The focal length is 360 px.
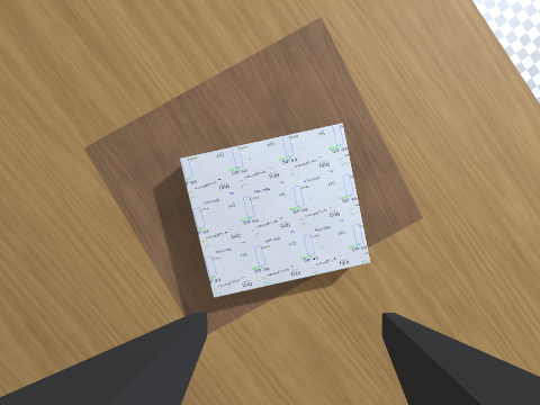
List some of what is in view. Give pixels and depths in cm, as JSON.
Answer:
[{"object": "box", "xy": [276, 209], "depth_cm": 38.3}]

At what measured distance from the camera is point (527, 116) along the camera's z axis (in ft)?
1.336

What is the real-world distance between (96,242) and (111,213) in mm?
39

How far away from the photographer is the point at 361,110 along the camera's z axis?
0.409 meters

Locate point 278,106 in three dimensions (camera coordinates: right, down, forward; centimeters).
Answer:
(1.0, -10.9, 41.1)

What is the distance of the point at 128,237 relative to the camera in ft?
1.405

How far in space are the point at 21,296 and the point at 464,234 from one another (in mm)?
526

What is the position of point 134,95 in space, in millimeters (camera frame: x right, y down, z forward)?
(-151, -120, 413)

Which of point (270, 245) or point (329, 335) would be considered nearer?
point (270, 245)

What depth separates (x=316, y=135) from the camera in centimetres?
37.5

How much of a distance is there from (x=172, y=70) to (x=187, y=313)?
0.280 m

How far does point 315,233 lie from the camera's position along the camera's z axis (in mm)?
385

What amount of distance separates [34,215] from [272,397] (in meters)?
0.353

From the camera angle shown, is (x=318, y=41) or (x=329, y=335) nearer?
(x=318, y=41)

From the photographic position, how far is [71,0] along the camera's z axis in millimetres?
406

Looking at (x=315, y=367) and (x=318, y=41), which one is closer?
(x=318, y=41)

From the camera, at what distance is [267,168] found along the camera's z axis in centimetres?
37.9

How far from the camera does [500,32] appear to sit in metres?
1.156
